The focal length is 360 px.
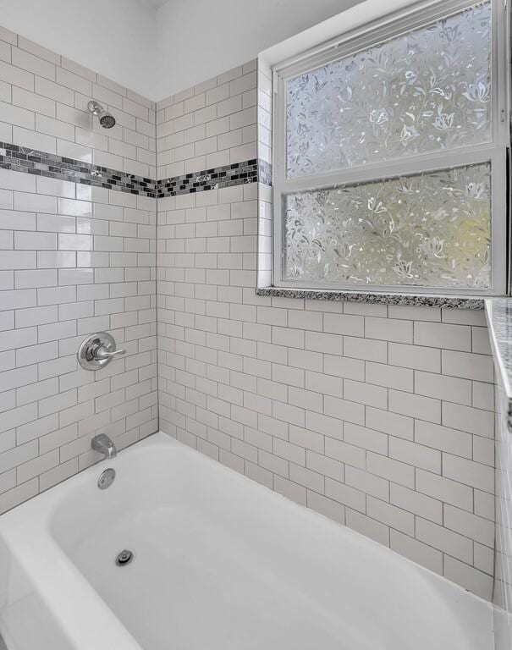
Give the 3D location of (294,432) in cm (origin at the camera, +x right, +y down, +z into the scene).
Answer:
(18, 50, 165)

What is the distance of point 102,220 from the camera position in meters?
1.87

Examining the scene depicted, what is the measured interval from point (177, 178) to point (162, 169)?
0.16 meters

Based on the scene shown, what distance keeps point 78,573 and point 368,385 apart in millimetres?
1233

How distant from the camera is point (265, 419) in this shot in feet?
5.74

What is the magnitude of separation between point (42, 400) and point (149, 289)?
0.83 metres

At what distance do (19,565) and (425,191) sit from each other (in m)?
2.03

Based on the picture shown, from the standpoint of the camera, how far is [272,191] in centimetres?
176

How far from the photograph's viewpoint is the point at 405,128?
54.4 inches

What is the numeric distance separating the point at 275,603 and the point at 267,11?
2.59 m

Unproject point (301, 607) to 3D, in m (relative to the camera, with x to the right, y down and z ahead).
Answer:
(0.19, 1.17, 1.48)

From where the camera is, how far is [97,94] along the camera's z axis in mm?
1824

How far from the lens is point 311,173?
5.42 ft

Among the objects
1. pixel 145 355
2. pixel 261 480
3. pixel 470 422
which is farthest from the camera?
pixel 145 355

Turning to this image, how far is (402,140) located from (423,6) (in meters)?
0.47

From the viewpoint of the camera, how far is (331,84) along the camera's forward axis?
1586mm

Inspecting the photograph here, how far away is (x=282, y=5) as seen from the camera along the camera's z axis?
1.56 metres

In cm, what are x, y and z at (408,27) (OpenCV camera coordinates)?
(59, -115, 137)

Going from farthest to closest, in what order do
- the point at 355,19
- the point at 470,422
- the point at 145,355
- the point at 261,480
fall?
1. the point at 145,355
2. the point at 261,480
3. the point at 355,19
4. the point at 470,422

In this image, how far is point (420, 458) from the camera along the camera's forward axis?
1.31m

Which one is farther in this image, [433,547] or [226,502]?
[226,502]

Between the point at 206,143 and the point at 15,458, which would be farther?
the point at 206,143

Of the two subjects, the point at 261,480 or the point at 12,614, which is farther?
the point at 261,480
